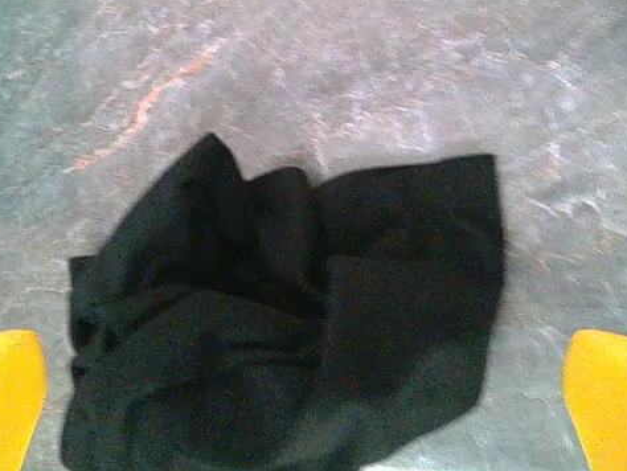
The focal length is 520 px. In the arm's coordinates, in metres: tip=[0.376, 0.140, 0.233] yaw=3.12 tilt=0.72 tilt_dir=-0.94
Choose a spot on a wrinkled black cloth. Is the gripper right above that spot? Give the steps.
Wrinkled black cloth: pixel (274, 330)
Going straight down, the gripper lands at: (484, 261)
Error right in the picture: about -0.079 m
Error up in the picture: about -0.028 m
Picture right, in the arm's axes = (cos(yaw), sin(yaw)) = (cos(3.12), sin(3.12)) = (-1.000, 0.022)
Picture up, in the arm's axes = (-sin(yaw), cos(yaw)) = (-0.022, -1.000)
Move = error right * picture right + error up * picture up = -0.079 * (-1.000, 0.022) + (-0.028) * (-0.022, -1.000) = (0.080, 0.026) m
Goal = tip + move = (0.376, 0.140) + (0.080, 0.026) = (0.456, 0.166) m
Distance to move = sqrt(0.080^2 + 0.026^2) = 0.084 m
Lined up (within 0.02 m)? 0.084 >= 0.02, so no
